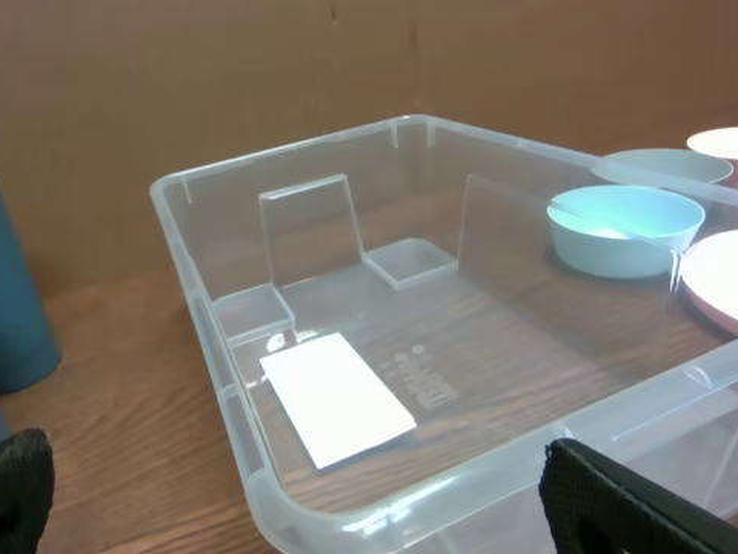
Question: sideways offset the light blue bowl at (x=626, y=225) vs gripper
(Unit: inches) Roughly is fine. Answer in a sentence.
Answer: The side offset from the fingertips to the light blue bowl at (x=626, y=225) works out to 8 in right.

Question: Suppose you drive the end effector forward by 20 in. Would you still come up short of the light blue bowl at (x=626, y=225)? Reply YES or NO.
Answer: NO.

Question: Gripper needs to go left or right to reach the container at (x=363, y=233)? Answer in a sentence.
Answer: Compared with the jaws, the container at (x=363, y=233) is off to the right.

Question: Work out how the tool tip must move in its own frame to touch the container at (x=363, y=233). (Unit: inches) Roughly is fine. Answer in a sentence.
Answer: The hand-frame displacement from the fingertips to the container at (x=363, y=233) is 2 in right, 4 in down and 16 in forward.

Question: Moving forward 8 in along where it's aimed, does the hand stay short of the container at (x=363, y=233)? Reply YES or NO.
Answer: YES.

